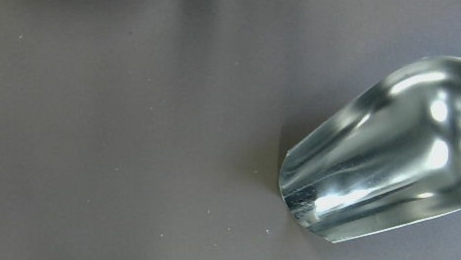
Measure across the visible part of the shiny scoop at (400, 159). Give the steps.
True size ≈ 9.5 cm
Edge pixels: (375, 84), (420, 219)
Apparent size = √((420 - 375)² + (219 - 84)²) = 142 px
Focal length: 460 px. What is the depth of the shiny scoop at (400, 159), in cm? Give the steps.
Distance = focal length · true size / apparent size = 460 · 9.5 / 142 = 30.8 cm
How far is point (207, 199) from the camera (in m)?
0.329
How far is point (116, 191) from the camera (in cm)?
32.9
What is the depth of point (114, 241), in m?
0.330
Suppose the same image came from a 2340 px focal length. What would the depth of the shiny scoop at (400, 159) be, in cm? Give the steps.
Distance = focal length · true size / apparent size = 2340 · 9.5 / 142 = 156.5 cm
